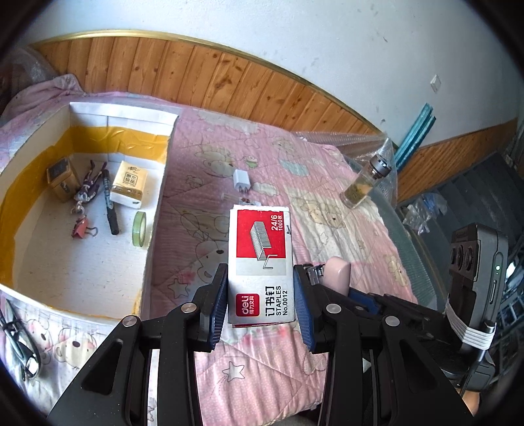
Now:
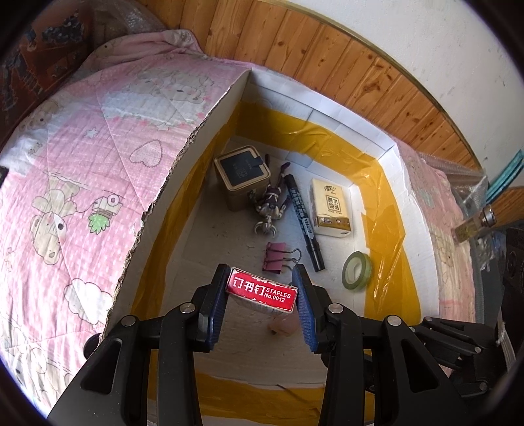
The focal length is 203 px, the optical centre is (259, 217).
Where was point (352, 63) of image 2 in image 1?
[199, 66]
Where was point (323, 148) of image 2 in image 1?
[126, 143]
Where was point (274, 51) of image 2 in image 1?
[133, 76]
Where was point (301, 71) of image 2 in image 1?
[156, 88]
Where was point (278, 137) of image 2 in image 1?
[97, 145]
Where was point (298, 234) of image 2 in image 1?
[102, 211]
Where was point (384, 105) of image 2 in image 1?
[240, 96]
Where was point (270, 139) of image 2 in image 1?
[93, 148]
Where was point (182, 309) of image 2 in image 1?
on the gripper
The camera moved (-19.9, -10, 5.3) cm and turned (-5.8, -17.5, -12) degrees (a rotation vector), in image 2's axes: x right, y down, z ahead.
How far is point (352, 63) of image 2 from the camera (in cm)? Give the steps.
In image 1: (199, 66)
Lens distortion: too large to triangulate
Depth ≈ 40.2 cm
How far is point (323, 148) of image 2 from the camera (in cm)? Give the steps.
In image 1: (126, 143)
Lens distortion: too large to triangulate
Depth ≈ 27.1 cm
